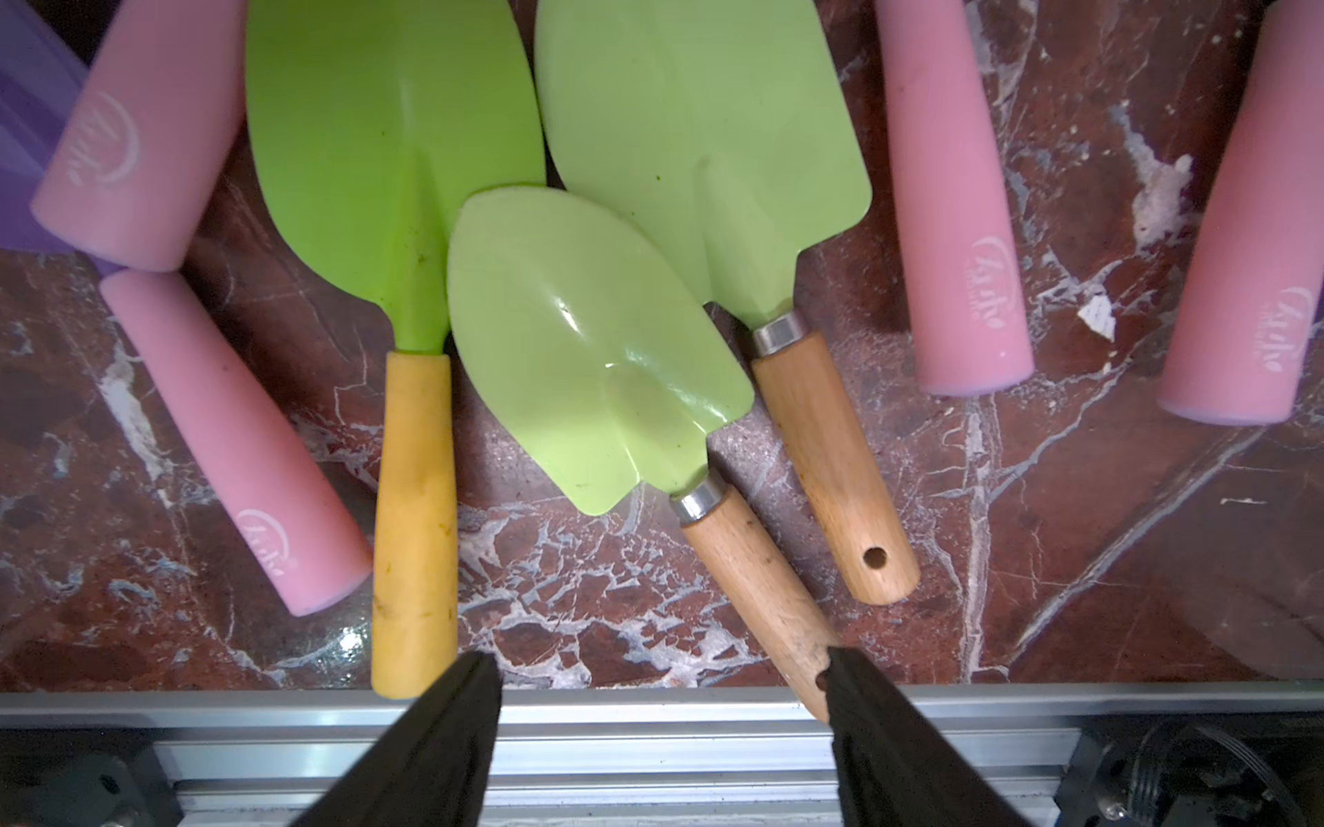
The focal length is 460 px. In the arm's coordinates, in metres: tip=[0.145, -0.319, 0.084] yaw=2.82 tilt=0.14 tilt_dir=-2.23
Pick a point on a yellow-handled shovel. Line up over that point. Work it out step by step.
Yellow-handled shovel: pixel (401, 180)
Going straight down, the gripper lands at: (649, 486)
Offset right in the image ~ -0.068 m
Offset up in the image ~ 0.094 m
Image right, in the arm's axes = (cos(yaw), sin(yaw)) = (cos(2.82), sin(2.82)) = (-0.949, 0.316)
Image up, in the arm's axes = (-sin(yaw), cos(yaw)) = (-0.316, -0.949)
Move = offset right * image right + offset up * image up = -0.068 * (-0.949, 0.316) + 0.094 * (-0.316, -0.949) = (0.035, -0.111) m
Target = tip + move = (0.145, -0.319) + (0.035, -0.111) = (0.180, -0.430) m
Distance to move = sqrt(0.035**2 + (-0.111)**2) = 0.116 m
Lined up before moving (within 0.02 m)? 0.116 >= 0.02, so no
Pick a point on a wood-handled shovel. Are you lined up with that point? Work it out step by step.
Wood-handled shovel: pixel (703, 142)
Going straight down, the gripper lands at: (649, 486)
Offset right in the image ~ 0.016 m
Offset up in the image ~ 0.103 m
Image right, in the arm's axes = (cos(yaw), sin(yaw)) = (cos(2.82), sin(2.82)) = (-0.949, 0.316)
Image up, in the arm's axes = (-sin(yaw), cos(yaw)) = (-0.316, -0.949)
Move = offset right * image right + offset up * image up = 0.016 * (-0.949, 0.316) + 0.103 * (-0.316, -0.949) = (-0.048, -0.093) m
Target = tip + move = (0.145, -0.319) + (-0.048, -0.093) = (0.097, -0.412) m
Distance to move = sqrt((-0.048)**2 + (-0.093)**2) = 0.105 m
Lined up (within 0.02 m)? 0.105 >= 0.02, so no
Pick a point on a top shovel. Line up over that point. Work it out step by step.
Top shovel: pixel (594, 344)
Going straight down, the gripper lands at: (649, 486)
Offset right in the image ~ -0.017 m
Offset up in the image ~ 0.050 m
Image right, in the arm's axes = (cos(yaw), sin(yaw)) = (cos(2.82), sin(2.82)) = (-0.949, 0.316)
Image up, in the arm's axes = (-sin(yaw), cos(yaw)) = (-0.316, -0.949)
Move = offset right * image right + offset up * image up = -0.017 * (-0.949, 0.316) + 0.050 * (-0.316, -0.949) = (0.000, -0.053) m
Target = tip + move = (0.145, -0.319) + (0.000, -0.053) = (0.145, -0.372) m
Distance to move = sqrt(0.000**2 + (-0.053)**2) = 0.053 m
Lined up before moving (within 0.02 m)? 0.053 >= 0.02, so no
